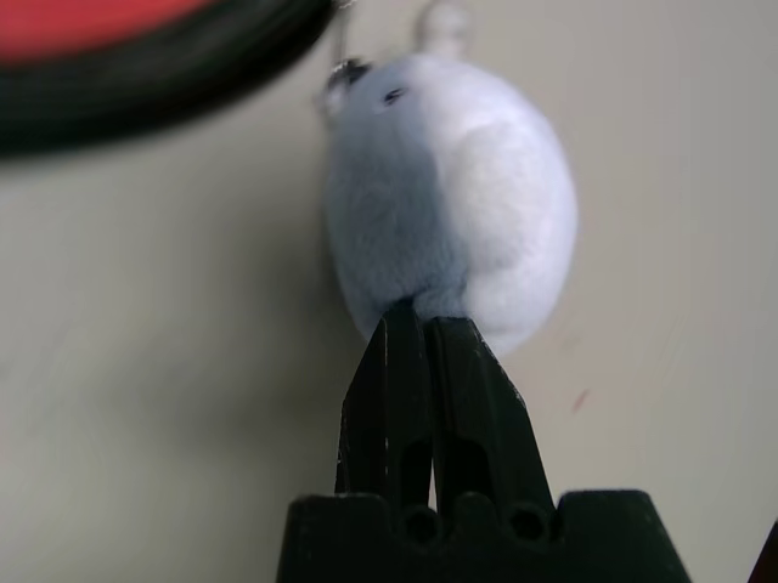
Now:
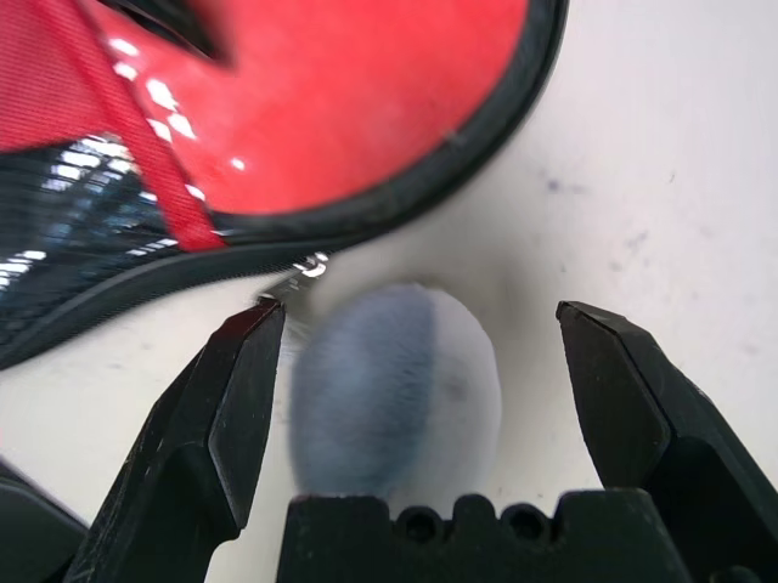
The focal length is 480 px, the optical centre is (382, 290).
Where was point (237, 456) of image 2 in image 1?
on the gripper
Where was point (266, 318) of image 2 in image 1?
on the gripper
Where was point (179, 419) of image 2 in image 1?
on the gripper
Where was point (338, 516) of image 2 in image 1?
on the gripper
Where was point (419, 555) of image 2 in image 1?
on the gripper
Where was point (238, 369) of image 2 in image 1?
on the gripper
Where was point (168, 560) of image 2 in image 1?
on the gripper
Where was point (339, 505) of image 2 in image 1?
on the gripper
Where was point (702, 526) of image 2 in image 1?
on the gripper
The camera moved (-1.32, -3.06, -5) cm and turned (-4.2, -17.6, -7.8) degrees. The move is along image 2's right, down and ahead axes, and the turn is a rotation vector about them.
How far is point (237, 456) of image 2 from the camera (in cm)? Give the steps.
Same point in image 1: it moves with the camera, so can't triangulate
Depth by eye ≈ 8.9 cm
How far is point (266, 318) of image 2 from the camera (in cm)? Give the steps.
Same point in image 1: it moves with the camera, so can't triangulate
Depth by eye ≈ 11.6 cm
